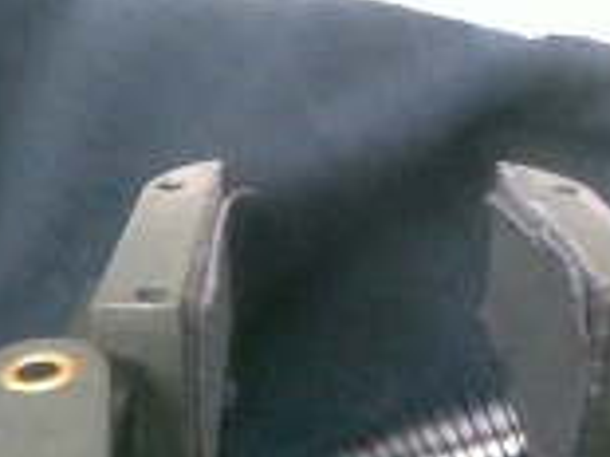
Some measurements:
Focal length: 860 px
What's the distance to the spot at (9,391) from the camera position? That's 6.8 cm.
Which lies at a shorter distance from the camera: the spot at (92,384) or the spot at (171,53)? The closer one is the spot at (92,384).
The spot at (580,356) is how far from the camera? I'd say 8.0 cm.
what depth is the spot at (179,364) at 7.7 cm from the camera.
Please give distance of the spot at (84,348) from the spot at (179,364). Around 0.8 cm, point to point.
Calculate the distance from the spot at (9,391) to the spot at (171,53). 12.4 cm
